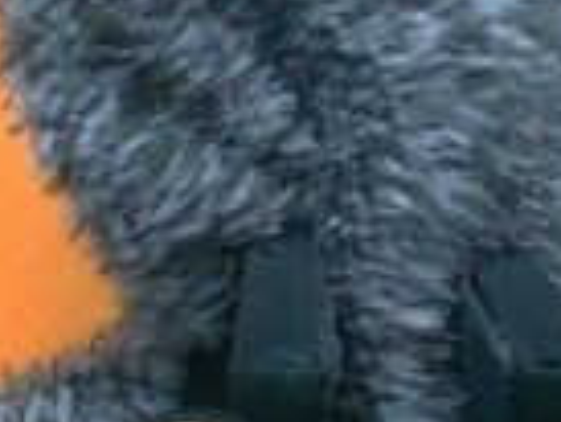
### Which has more distance from the camera: the point at 415,374 or the point at 530,34?
The point at 530,34.

### how far is it the point at 186,104 to the point at 456,202
In cm, please.
Around 3.2 centimetres.

### Does the point at 456,202 sit beyond the 4 centimetres mark from the camera?
Yes.

### Q: distance between the point at 415,374 and the point at 30,47? In cm, please.
Around 5.4 centimetres.

### Find the real distance, not the image one, between the point at 530,34 and the point at 260,26. In cm, please.
Around 3.4 centimetres.

### What's the depth to the point at 30,47? In cm, please.
Around 9.8 centimetres.

### what is distance of the point at 288,116 to the camera
In cm, please.
Around 10.3 centimetres.

### what depth is the point at 260,26 at
In cm, please.
Around 10.6 centimetres.

